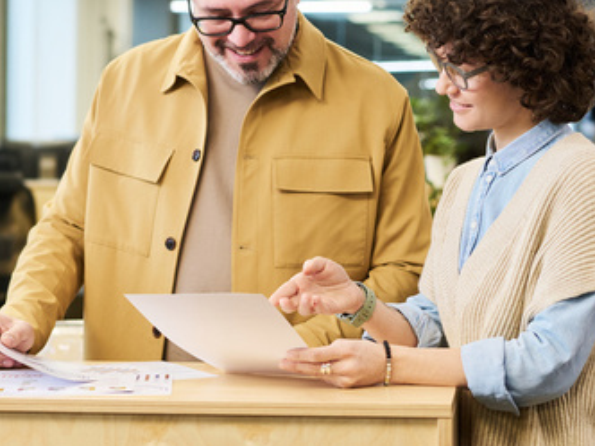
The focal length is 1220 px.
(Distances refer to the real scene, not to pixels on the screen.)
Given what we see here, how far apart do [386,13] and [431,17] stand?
3747mm

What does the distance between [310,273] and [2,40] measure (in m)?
3.94

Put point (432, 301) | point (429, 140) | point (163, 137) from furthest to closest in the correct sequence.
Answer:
1. point (429, 140)
2. point (163, 137)
3. point (432, 301)

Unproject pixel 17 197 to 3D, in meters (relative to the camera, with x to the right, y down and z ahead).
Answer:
(-1.19, -0.11, 5.36)

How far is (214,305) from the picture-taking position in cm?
156

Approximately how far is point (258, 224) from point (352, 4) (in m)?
3.31

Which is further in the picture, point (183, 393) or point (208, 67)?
point (208, 67)

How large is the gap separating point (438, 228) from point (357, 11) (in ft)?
11.8

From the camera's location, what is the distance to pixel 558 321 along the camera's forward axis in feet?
4.85

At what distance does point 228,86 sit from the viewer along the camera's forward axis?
222 cm

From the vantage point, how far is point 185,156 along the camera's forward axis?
2165 millimetres

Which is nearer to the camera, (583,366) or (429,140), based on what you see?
(583,366)

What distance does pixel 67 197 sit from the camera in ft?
7.50

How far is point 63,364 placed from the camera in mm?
1858

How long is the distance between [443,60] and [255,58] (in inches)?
20.8

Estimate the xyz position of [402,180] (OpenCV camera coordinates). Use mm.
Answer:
(189, -78, 2203)

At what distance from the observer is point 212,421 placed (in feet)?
4.92

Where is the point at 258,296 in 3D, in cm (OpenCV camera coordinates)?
(-5, 9, 152)

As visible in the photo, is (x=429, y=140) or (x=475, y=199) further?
(x=429, y=140)

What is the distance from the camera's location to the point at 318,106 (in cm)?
218

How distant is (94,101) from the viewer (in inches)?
91.4

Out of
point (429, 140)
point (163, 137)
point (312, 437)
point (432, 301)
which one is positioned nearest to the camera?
point (312, 437)

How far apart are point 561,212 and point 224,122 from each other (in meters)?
0.82
